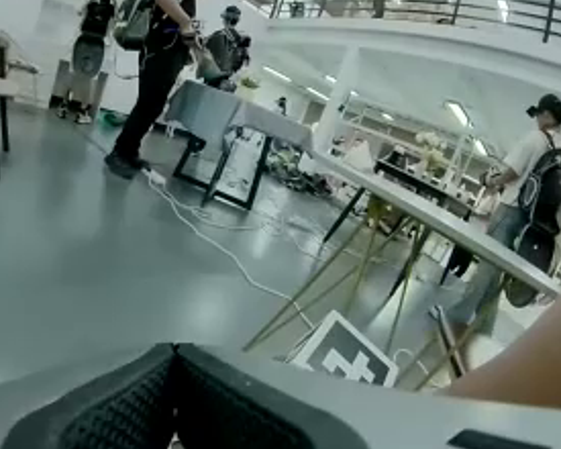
distance from camera to the surface at (243, 264)? A rough figure will do.

1.7 m

distance from camera to the surface at (441, 58)? A rough figure will do.

4.3 m

distance from camera to the surface at (186, 176)? A rough figure will do.

2.5 m

distance from camera to the surface at (182, 117)? A rough figure will do.

2.2 m

distance from camera to the surface at (278, 256)? A rough figure will do.

2.0 m

distance from camera to the surface at (178, 305)? A rough figure will do.

1.1 m

Estimate the distance from the camera to the surface at (151, 190). A rough figure will do.

2.0 m

Distance, the surface at (151, 190) to the surface at (178, 305)? A rough figure will do.

1.2 m

